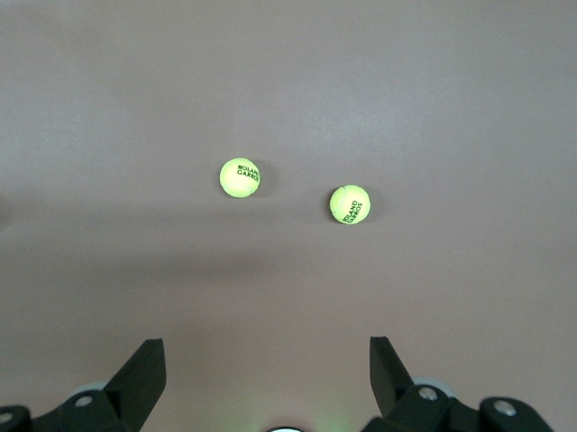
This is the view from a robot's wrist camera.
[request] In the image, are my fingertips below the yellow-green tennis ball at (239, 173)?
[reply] yes
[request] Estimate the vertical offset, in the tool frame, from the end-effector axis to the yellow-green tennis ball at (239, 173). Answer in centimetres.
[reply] 8 centimetres up
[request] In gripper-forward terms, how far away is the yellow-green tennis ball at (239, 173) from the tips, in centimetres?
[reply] about 43 centimetres
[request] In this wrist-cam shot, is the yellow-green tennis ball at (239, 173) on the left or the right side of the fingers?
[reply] left
